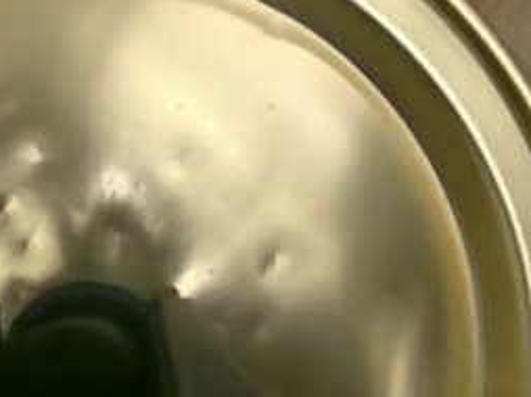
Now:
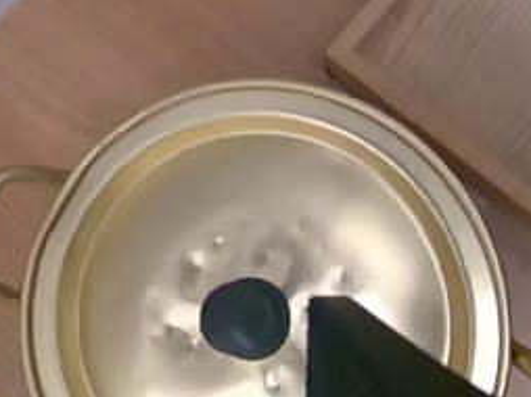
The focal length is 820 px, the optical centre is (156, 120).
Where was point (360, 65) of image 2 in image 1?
hidden
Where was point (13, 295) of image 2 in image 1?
hidden
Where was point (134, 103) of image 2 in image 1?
hidden
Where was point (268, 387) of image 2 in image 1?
out of view
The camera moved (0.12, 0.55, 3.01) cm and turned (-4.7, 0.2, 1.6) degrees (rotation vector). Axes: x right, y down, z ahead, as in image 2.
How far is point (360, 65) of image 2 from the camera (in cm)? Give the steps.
Match in image 1: hidden, so can't triangulate
Estimated depth ~ 34.5 cm
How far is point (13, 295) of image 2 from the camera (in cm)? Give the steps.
Match in image 1: hidden, so can't triangulate
Estimated depth ~ 32.2 cm
